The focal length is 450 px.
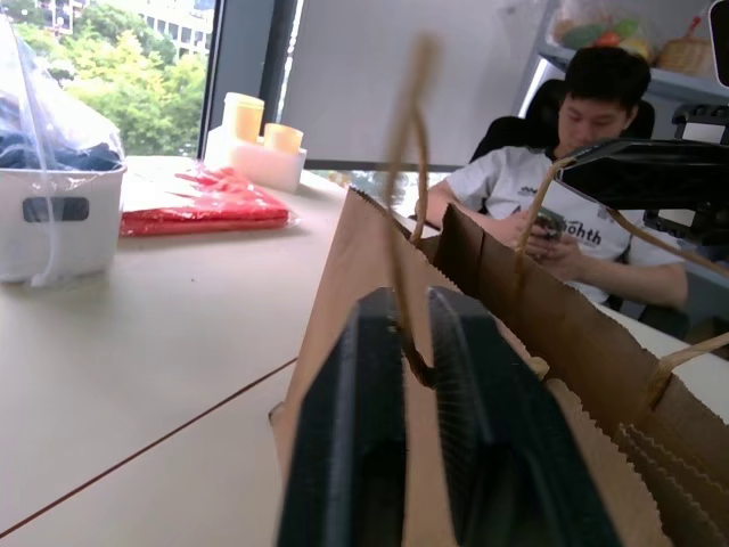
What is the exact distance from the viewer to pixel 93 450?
224mm

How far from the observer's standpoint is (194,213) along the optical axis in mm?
468

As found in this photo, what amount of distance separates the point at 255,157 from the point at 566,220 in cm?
74.7

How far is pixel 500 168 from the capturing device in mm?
1135

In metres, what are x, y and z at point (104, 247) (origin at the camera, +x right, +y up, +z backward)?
(-0.209, 0.021, -0.359)

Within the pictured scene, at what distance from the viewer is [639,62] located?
2.981 ft

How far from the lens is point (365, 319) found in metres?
0.080

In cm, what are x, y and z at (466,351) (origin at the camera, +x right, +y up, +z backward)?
(1.6, -1.2, -7.2)

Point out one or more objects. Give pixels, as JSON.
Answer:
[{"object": "beige cord handle", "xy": [416, 354]}, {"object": "person", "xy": [551, 194]}]

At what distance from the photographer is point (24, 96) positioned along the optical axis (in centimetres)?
32.0

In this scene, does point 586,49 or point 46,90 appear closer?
point 46,90

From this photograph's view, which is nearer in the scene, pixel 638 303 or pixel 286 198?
pixel 286 198

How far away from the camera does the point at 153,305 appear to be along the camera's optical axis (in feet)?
1.132

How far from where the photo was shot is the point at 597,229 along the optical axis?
103.8 centimetres

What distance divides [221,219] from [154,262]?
4.29 inches

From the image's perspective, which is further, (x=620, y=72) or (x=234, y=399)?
(x=620, y=72)

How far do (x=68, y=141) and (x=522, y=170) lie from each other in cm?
100.7

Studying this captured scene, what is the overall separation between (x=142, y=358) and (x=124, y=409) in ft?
0.152
